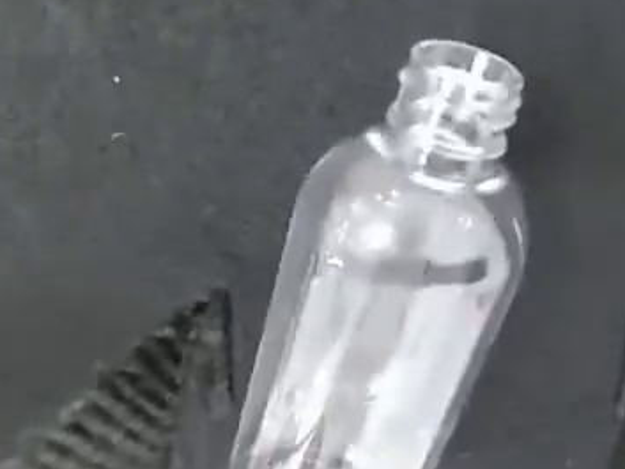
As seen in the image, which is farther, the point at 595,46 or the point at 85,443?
the point at 595,46

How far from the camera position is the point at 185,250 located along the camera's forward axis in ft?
0.573

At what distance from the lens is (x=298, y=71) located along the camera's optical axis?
0.150 meters

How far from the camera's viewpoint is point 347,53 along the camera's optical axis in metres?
0.147

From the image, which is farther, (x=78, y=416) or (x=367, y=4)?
(x=367, y=4)

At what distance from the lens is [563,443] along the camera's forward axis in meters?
0.189

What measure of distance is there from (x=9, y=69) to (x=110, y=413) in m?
0.084

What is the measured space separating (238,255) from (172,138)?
0.030 m

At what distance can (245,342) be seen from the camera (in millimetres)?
185

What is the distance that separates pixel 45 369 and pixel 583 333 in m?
0.126

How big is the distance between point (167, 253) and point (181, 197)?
1.5cm

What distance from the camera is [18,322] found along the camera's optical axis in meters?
0.191

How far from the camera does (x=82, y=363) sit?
195 mm

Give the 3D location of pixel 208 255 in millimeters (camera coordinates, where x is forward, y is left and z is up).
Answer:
(175, 23, -5)

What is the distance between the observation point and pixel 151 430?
0.103m

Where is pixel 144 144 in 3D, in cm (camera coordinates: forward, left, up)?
(16.2, 3.4, 1.8)

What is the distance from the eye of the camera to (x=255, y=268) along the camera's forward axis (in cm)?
17.5

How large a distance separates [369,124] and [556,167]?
1.45 inches

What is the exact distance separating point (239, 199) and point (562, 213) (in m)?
0.065

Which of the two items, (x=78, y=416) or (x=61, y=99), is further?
(x=61, y=99)

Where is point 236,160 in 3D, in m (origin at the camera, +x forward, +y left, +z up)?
(0.162, 0.015, 0.015)
